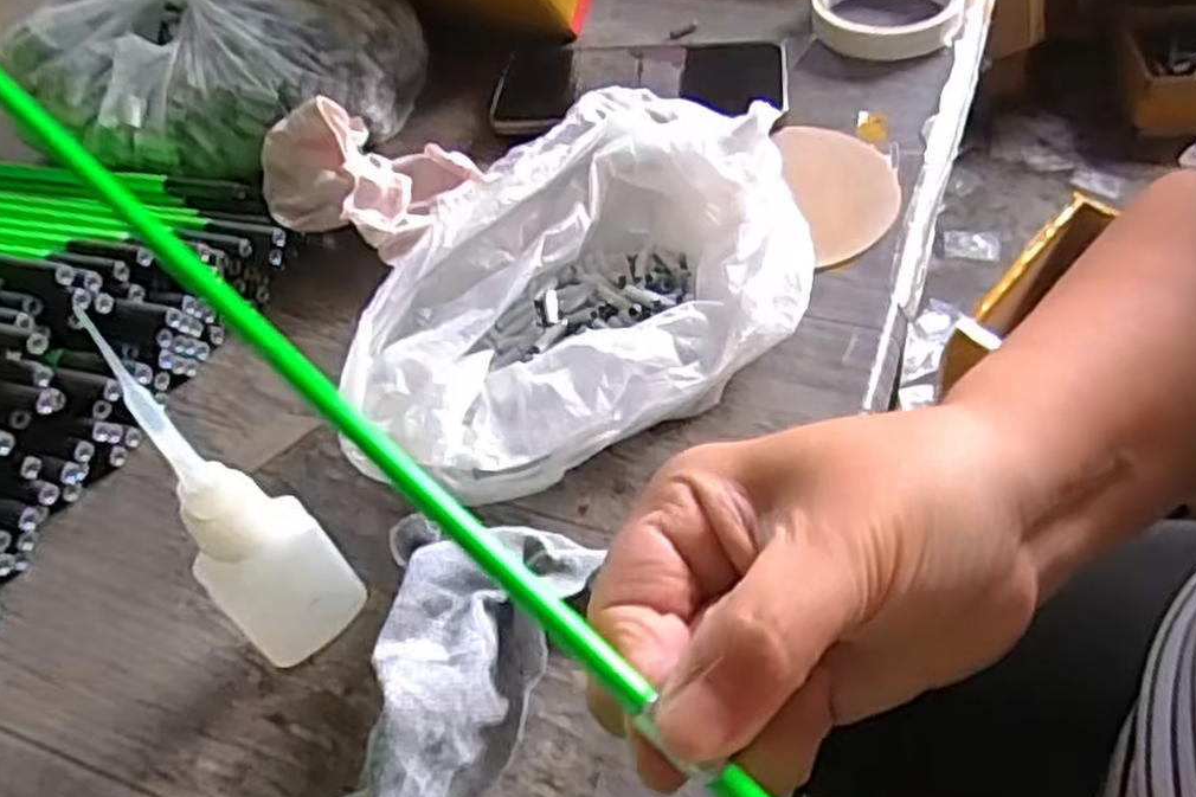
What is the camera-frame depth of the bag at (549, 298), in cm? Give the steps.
Opposite edges: (362, 411), (777, 112)
Real span across the line of sight ~ 21.0 cm
Span in the image = sqrt((777 - 362)**2 + (411 - 112)**2) = 511 px
Focal length ~ 920 px
Depth = focal length * real span / span in the image = 920 * 21.0 / 511 = 37.8 cm
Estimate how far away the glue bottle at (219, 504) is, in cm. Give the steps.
Opposite edges: (74, 311), (350, 623)
Real span across the line of sight ~ 11.9 cm
Span in the image = sqrt((350 - 74)**2 + (623 - 311)**2) = 417 px
Depth = focal length * real span / span in the image = 920 * 11.9 / 417 = 26.3 cm
